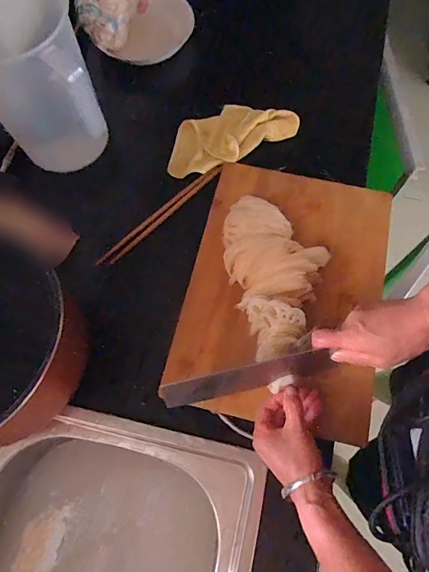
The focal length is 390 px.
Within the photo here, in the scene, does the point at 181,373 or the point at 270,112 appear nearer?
the point at 181,373

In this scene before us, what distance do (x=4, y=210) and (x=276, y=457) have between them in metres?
0.47

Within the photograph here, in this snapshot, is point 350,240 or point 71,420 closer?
point 71,420

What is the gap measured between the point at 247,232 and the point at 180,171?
160mm

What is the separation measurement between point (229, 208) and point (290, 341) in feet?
0.70

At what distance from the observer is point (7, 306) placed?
0.51m

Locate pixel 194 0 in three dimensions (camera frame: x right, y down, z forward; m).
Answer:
(-0.049, -0.716, 0.966)

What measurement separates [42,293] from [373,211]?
474 millimetres

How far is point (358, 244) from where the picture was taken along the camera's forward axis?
0.55 m

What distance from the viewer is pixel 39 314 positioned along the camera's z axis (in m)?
0.52

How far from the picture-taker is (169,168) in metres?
0.61

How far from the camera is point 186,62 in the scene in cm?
69.1

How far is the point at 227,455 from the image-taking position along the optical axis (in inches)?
18.95

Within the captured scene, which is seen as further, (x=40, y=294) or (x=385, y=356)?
(x=40, y=294)

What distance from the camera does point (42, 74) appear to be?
45.5 cm

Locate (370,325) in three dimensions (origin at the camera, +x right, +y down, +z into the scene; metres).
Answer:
(0.154, 0.038, 0.383)

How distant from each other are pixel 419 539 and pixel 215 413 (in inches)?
9.65

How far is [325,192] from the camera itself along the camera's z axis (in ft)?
1.91

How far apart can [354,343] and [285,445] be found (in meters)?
0.13

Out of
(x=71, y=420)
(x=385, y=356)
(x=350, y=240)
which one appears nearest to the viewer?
(x=385, y=356)

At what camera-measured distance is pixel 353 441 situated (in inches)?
17.95

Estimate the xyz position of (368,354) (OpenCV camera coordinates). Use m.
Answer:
(0.154, 0.068, 0.387)

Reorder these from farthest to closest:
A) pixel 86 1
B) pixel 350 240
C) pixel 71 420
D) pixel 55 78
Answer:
pixel 86 1 → pixel 350 240 → pixel 71 420 → pixel 55 78
